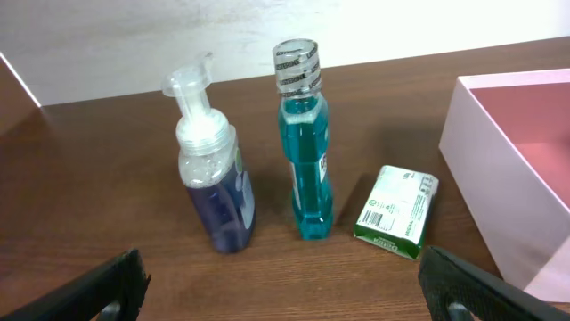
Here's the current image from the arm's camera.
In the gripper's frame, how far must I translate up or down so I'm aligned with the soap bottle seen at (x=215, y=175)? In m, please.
0.034 down

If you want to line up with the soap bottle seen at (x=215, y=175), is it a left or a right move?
left

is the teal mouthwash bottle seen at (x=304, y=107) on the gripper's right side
Yes.

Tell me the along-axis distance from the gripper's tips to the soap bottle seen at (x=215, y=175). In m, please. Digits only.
0.122

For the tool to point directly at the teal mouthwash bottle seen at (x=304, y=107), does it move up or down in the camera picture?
up

